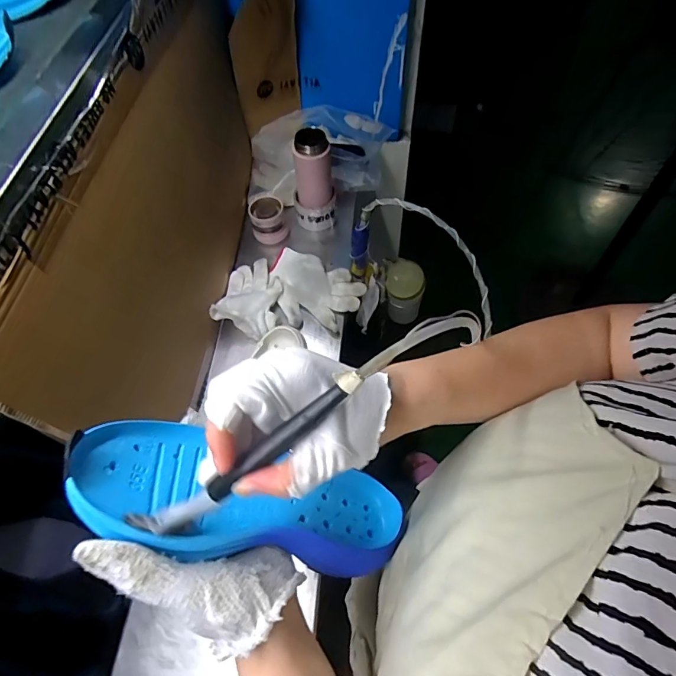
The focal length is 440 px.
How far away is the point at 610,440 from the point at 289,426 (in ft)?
0.530

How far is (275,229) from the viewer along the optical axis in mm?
846

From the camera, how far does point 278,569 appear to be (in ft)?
0.968

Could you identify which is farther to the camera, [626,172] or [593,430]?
[626,172]

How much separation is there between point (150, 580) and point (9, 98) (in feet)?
1.438

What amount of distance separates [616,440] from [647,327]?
0.114m

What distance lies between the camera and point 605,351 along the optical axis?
307 millimetres

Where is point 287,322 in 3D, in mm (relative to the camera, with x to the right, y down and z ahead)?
(-87, -26, 758)

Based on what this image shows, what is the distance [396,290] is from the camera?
81.9cm

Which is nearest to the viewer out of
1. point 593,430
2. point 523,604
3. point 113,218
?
point 523,604

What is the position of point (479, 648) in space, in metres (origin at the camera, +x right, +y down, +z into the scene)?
(0.063, 0.138, 0.196)

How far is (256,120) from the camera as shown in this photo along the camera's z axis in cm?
88.6

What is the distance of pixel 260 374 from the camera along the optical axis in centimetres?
24.1

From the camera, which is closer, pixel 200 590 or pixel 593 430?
pixel 593 430

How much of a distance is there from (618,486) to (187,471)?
262mm

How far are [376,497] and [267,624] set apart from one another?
0.135m

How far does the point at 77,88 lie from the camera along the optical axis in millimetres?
409

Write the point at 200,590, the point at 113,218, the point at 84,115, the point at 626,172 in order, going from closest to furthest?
the point at 200,590, the point at 84,115, the point at 113,218, the point at 626,172

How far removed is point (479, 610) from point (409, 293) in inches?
25.10

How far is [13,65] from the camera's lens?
427mm

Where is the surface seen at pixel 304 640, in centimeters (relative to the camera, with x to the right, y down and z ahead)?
(-2.2, 19.6, 28.4)

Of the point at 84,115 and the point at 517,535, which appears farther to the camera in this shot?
the point at 84,115

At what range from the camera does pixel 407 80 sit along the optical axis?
890 mm
